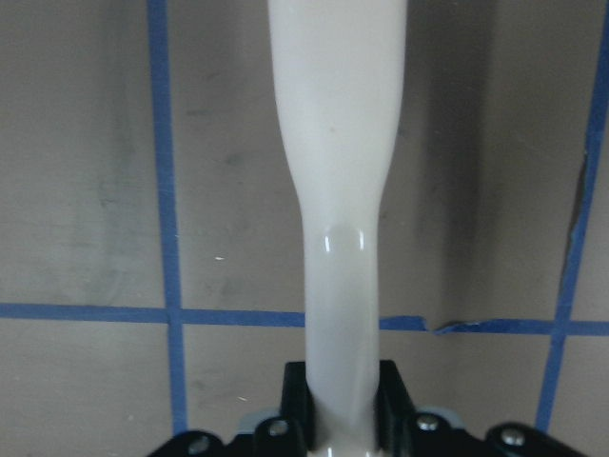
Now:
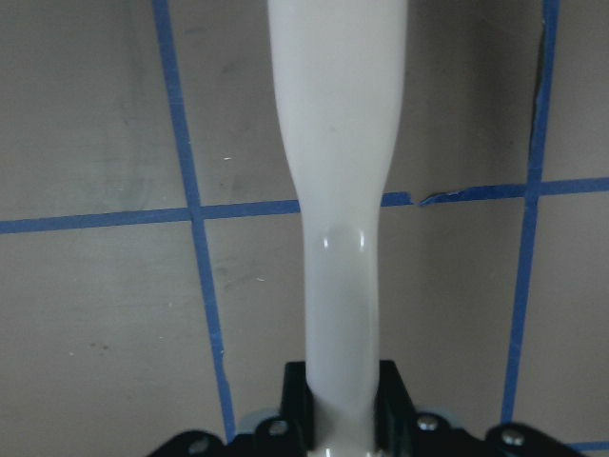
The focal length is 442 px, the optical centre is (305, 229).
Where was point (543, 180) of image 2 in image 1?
[572, 319]
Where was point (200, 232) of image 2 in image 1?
[177, 338]
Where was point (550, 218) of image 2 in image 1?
[576, 360]
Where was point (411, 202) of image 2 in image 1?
[425, 328]
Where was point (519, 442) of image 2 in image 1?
on the gripper
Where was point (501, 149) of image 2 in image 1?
[531, 282]
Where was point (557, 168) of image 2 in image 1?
[587, 308]
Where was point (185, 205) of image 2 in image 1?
[162, 305]
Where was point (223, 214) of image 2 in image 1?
[205, 320]
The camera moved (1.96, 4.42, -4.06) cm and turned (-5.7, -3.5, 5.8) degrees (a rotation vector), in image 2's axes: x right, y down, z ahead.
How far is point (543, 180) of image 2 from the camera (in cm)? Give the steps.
In image 1: (572, 319)
Lens distortion: small
Without the rotation = (572, 319) rotated by (5.7, 3.5, -5.8) degrees = (612, 247)
Parallax in x = 612 - 543 = 69 px
Pixels from centre = 612 - 305 = 307 px
Depth = (focal length × move right - pixels from centre × move ahead) / parallax = (442 × 1.96 - 307 × (-4.06)) / 69 = (866.32 - (-1246.42)) / 69 = 2112.74 / 69 = 30.6 cm
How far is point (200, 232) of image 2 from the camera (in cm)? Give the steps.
In image 1: (177, 338)
Lens distortion: small
Without the rotation = (177, 338) rotated by (5.7, 3.5, -5.8) degrees = (217, 302)
Parallax in y = 302 - 232 = 70 px
Pixels from centre = 302 - 229 = 73 px
Depth = (focal length × move down - pixels from centre × move ahead) / parallax = (442 × 4.42 - 73 × (-4.06)) / 70 = (1953.64 - (-296.38)) / 70 = 2250.02 / 70 = 32.1 cm
